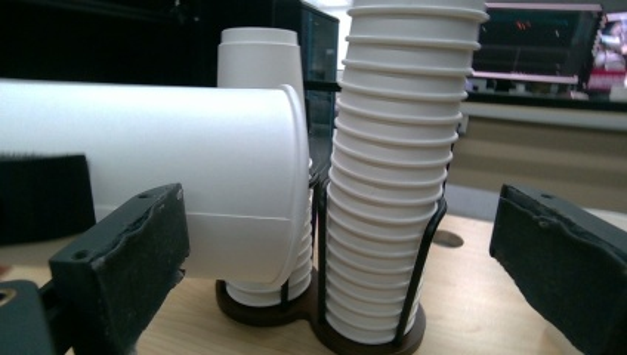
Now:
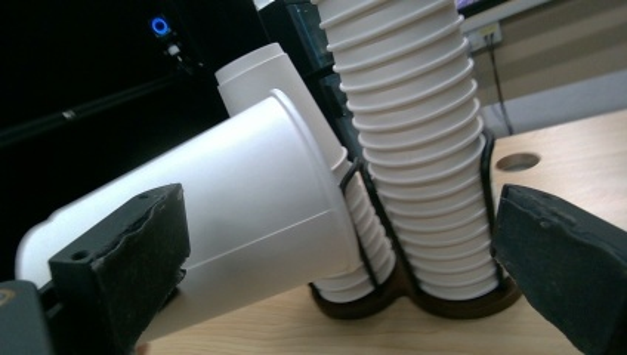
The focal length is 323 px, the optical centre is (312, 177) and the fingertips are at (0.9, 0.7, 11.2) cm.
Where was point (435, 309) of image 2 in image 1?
[330, 342]
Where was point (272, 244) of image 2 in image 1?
[215, 225]
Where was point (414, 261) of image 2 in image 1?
[331, 289]
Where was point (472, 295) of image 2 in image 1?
[368, 340]
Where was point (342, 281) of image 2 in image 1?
[253, 284]
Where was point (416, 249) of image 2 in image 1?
[337, 279]
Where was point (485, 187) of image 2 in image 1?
[422, 247]
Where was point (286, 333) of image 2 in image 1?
[175, 316]
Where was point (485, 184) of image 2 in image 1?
[424, 245]
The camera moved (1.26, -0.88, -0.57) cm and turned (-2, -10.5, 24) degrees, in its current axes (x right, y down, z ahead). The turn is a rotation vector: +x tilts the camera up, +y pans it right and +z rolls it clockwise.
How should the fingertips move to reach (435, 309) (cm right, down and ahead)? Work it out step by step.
Same point in image 1: (330, 342)
Lens distortion: small
With the camera's turn undone = (330, 342) rotated by (2, 10.5, -24) degrees = (454, 301)
Parallax in x = 454 - 435 = 19 px
Pixels from centre = 454 - 312 = 142 px
Depth = (focal length × move right - pixels from centre × move ahead) / parallax = (323 × 1.26 - 142 × (-0.57)) / 19 = (406.98 - (-80.94)) / 19 = 487.92 / 19 = 25.7 cm
Right of the camera ≈ 9.9 cm
Down from the camera ≈ 10.7 cm
From the fingertips = (right, down, depth) - fingertips = (9.9, 10.7, 25.7) - (0.9, 0.7, 11.2) = (9.0, 10.0, 14.5) cm
Between the fingers? no
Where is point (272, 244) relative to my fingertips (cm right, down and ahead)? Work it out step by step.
Same point in image 1: (215, 225)
Lens distortion: small
With the camera's turn undone = (215, 225) rotated by (2, 10.5, -24) degrees = (300, 235)
Parallax in x = 300 - 272 = 28 px
Pixels from centre = 300 - 312 = -12 px
Depth = (focal length × move right - pixels from centre × move ahead) / parallax = (323 × 1.26 - (-12) × (-0.57)) / 28 = (406.98 - 6.84) / 28 = 400.14 / 28 = 14.3 cm
Right of the camera = (x - centre x) × depth / focal length = (272 - 312) × 14.3 / 323 = -1.8 cm
Down from the camera = (y - centre y) × depth / focal length = (244 - 177) × 14.3 / 323 = 3.0 cm
From the fingertips = (right, down, depth) - fingertips = (-1.8, 3.0, 14.3) - (0.9, 0.7, 11.2) = (-2.7, 2.3, 3.1) cm
Between the fingers? no
